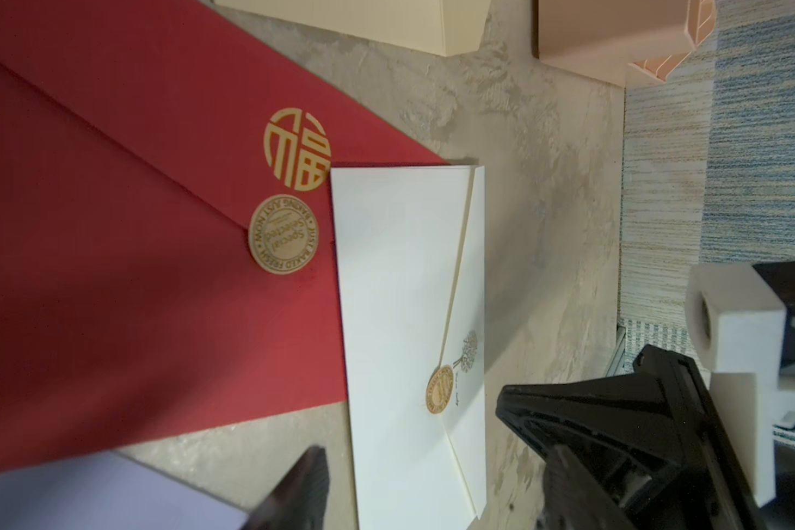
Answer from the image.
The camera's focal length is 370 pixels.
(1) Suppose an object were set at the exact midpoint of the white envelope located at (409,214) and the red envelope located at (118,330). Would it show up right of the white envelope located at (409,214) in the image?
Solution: no
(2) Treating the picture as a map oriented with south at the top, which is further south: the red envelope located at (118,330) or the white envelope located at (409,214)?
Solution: the white envelope
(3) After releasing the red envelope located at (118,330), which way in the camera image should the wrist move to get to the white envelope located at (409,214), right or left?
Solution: right
